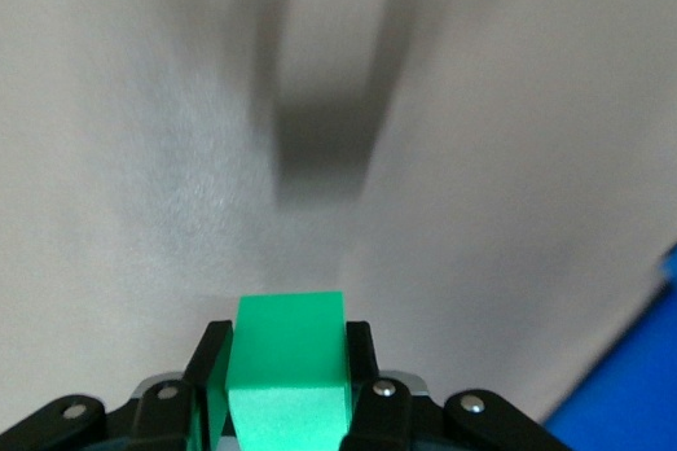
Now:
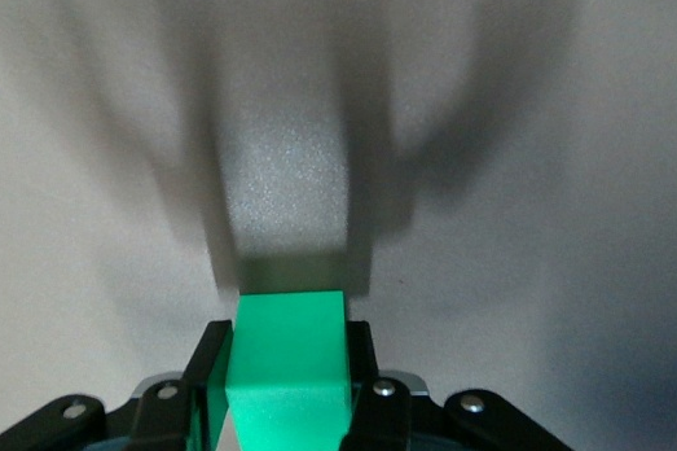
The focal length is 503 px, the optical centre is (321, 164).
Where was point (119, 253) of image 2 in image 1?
[142, 270]
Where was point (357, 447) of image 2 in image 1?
on the gripper
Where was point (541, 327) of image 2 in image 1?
[407, 356]
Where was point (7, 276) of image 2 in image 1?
[49, 272]
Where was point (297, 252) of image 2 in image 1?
[265, 288]
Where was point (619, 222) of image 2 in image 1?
[466, 301]
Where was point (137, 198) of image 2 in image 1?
[169, 239]
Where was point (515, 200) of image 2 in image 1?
[409, 279]
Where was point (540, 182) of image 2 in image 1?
[426, 272]
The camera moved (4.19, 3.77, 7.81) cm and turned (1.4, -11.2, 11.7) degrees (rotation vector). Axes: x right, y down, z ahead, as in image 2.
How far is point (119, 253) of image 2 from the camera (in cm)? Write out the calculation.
In image 1: (142, 270)
Lens distortion: small
Without the rotation = (142, 270) rotated by (-1.4, 11.2, -11.7) degrees = (270, 301)
Parallax in x = 270 − 119 = 151 px
Pixels from centre = 270 − 321 = -51 px
Depth = (focal length × move right − pixels from centre × move ahead) / parallax = (503 × 4.19 − (-51) × 7.81) / 151 = (2107.57 − (-398.31)) / 151 = 2505.88 / 151 = 16.6 cm
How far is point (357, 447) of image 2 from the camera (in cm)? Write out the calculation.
In image 1: it moves with the camera, so can't triangulate
Estimated depth ≈ 8.9 cm
